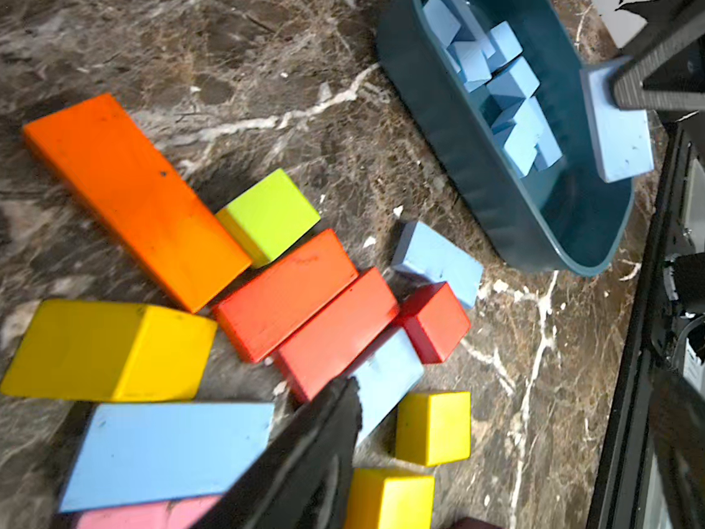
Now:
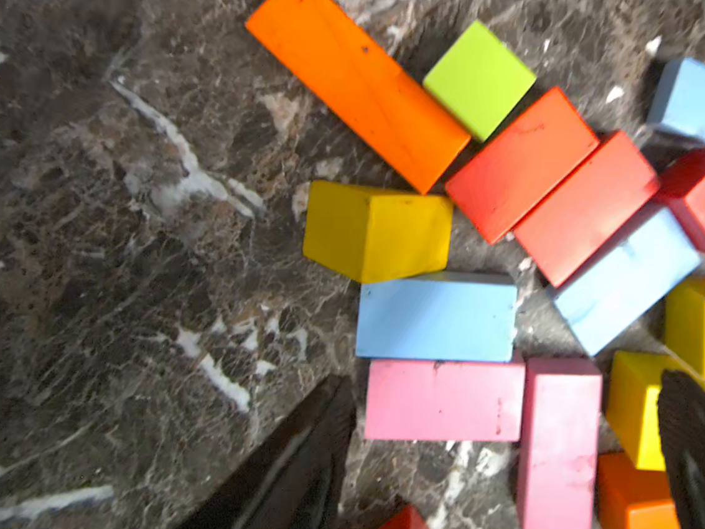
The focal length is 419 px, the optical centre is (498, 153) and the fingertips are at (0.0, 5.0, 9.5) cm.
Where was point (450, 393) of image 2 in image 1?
out of view
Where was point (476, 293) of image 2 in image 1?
[231, 413]
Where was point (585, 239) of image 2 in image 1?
[340, 355]
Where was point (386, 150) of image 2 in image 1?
[162, 267]
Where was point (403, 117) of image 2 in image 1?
[188, 238]
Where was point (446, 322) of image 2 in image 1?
[192, 449]
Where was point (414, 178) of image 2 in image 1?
[187, 296]
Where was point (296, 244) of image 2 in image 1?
out of view
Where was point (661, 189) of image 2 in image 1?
[400, 314]
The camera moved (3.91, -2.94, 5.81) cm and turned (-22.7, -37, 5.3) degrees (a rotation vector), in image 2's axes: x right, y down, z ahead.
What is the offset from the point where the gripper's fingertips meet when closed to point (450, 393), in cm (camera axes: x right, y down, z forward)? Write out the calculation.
Same point in image 1: out of view, so can't triangulate
Depth ≈ 16.0 cm
Right of the camera ≈ -1.8 cm
Down from the camera ≈ 8.6 cm
From the fingertips = (right, down, depth) − fingertips = (-1.8, 8.6, 16.0) − (0.0, 5.0, 9.5) = (-1.8, 3.6, 6.5) cm
If I closed now, would that point be between the fingertips? no
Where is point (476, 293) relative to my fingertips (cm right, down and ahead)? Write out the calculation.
Same point in image 1: (231, 413)
Lens distortion: small
With the camera's turn undone = (231, 413) rotated by (22.7, 37, -5.3) degrees = (558, 204)
Parallax in y = 204 − 293 = -89 px
Pixels from centre = 204 − 153 = 51 px
Depth = (focal length × move down − pixels from centre × move ahead) / parallax = (419 × (-2.94) − 51 × 5.81) / (-89) = (-1231.86 − 296.31) / (-89) = -1528.17 / (-89) = 17.2 cm
Right of the camera ≈ -0.9 cm
Down from the camera ≈ 5.4 cm
From the fingertips = (right, down, depth) − fingertips = (-0.9, 5.4, 17.2) − (0.0, 5.0, 9.5) = (-0.9, 0.4, 7.7) cm
If I closed now, would that point be between the fingertips? no
